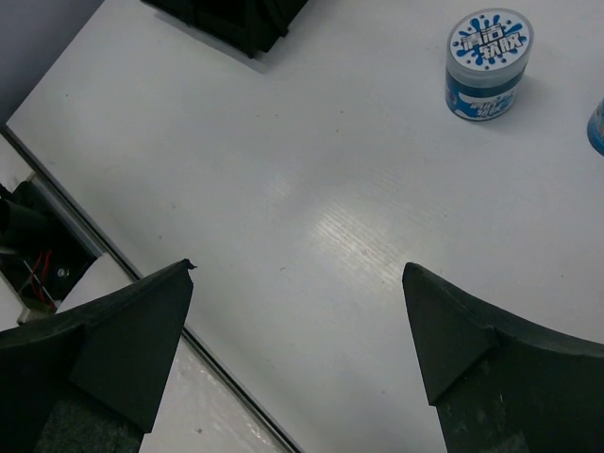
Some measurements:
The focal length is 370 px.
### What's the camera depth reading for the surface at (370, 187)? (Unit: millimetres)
363 millimeters

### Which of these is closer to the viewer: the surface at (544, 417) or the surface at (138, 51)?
the surface at (544, 417)

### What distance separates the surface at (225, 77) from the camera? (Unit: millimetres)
468 millimeters

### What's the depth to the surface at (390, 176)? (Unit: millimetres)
360 millimeters

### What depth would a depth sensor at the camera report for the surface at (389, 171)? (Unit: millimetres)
362 millimeters

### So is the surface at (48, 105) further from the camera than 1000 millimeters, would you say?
no

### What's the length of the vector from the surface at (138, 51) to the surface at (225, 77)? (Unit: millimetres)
176 millimeters

